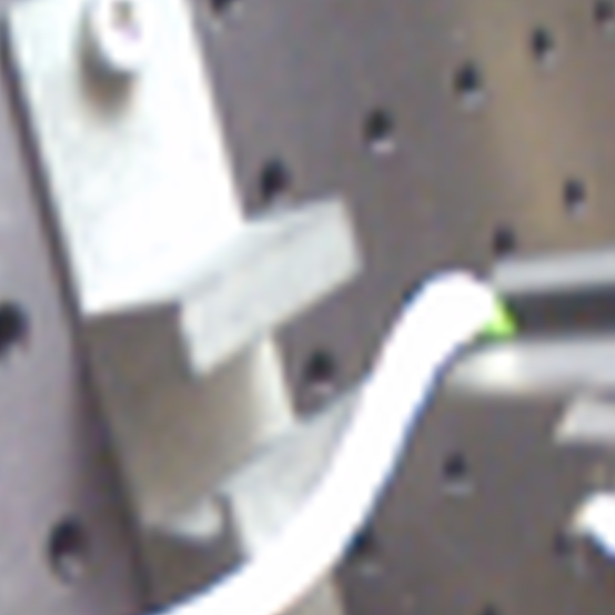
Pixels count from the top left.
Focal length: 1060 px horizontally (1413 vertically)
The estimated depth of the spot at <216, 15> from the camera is 17.7 cm.
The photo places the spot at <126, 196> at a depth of 15.1 cm.
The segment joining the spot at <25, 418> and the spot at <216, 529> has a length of 2.9 cm.
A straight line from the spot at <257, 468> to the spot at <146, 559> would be 2.5 cm long.
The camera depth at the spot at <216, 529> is 14.0 cm.
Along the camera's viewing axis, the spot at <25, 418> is 14.3 cm out.
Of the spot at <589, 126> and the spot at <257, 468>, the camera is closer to the spot at <257, 468>.
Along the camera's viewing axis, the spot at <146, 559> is 15.0 cm out.
